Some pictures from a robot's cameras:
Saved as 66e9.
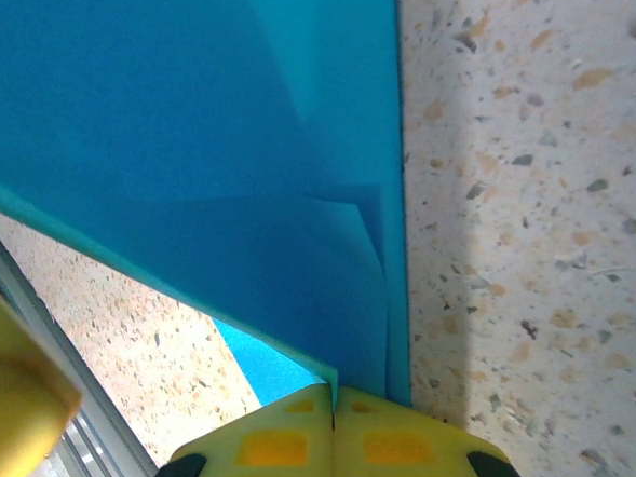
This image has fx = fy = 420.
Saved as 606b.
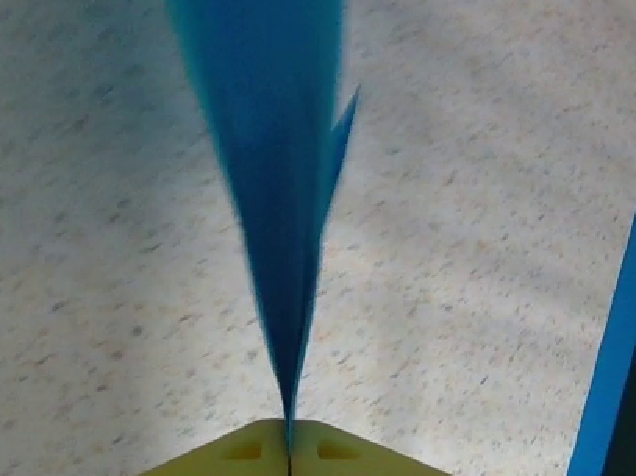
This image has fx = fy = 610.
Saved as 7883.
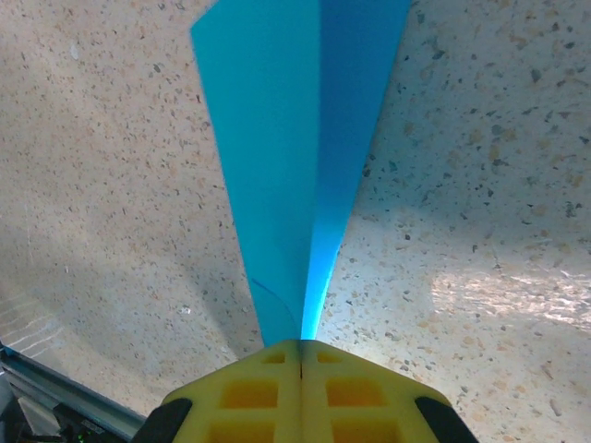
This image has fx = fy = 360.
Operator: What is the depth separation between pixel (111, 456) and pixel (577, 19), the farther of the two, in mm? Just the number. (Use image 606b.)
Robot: 145
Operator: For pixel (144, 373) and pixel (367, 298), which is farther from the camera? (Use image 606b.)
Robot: pixel (367, 298)
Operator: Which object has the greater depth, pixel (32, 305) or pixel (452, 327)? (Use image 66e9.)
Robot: pixel (32, 305)
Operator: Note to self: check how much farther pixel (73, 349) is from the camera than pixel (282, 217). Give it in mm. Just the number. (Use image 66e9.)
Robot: 148
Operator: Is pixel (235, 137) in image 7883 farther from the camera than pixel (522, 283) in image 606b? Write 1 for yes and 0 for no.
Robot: 0
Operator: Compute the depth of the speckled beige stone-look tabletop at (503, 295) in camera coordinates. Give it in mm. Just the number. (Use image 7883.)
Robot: 117
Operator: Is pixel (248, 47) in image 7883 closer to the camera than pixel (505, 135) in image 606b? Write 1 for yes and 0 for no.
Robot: 1
